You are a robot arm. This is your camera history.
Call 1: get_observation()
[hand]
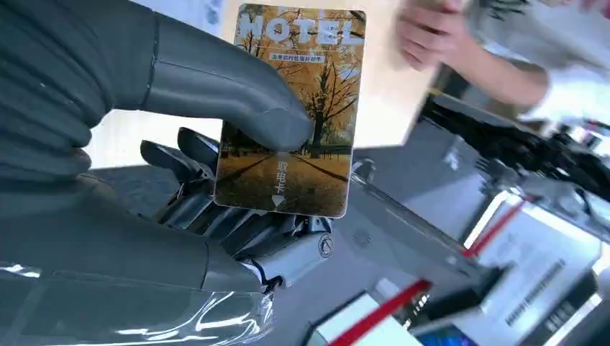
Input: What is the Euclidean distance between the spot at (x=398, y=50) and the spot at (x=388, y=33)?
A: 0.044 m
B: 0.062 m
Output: A
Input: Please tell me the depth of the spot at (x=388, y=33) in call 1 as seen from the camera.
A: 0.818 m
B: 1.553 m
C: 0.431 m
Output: C
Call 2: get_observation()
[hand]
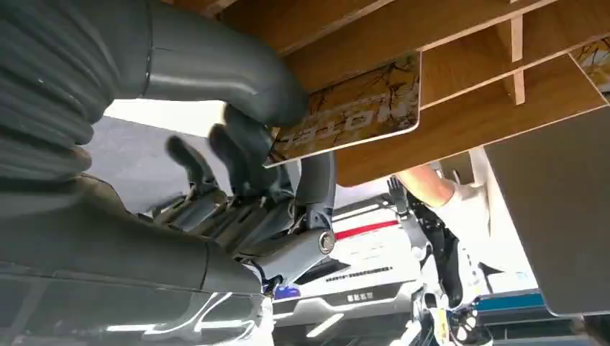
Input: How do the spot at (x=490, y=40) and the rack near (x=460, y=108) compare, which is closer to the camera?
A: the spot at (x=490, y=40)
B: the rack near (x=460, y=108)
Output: A
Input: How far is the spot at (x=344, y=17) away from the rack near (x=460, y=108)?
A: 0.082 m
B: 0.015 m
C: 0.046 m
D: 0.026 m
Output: A
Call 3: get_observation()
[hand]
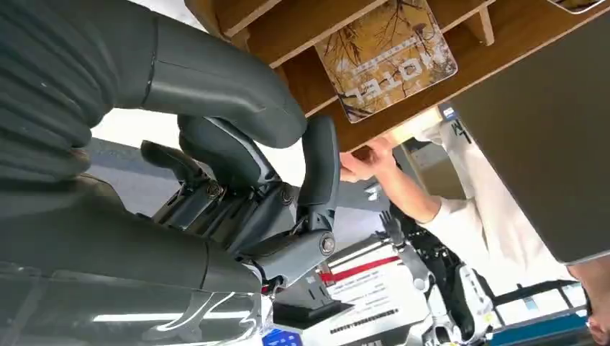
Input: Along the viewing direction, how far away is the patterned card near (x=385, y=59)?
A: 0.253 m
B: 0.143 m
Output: B
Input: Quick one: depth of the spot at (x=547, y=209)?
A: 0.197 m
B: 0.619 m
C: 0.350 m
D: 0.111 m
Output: A
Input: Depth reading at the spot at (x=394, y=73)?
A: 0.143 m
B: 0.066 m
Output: A
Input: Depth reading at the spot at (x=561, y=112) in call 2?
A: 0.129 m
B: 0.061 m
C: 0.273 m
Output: A
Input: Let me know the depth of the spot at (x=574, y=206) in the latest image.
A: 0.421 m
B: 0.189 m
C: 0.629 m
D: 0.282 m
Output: B
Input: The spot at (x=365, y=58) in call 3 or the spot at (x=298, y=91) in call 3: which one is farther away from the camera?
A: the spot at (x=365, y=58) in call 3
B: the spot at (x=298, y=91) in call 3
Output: B
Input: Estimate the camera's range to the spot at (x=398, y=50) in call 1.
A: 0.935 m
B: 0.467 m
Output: B
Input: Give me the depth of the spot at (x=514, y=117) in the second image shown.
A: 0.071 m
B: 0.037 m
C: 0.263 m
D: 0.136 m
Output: D
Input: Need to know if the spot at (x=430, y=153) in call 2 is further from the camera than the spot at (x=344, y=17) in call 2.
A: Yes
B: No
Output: A
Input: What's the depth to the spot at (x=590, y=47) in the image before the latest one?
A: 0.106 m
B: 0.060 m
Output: A
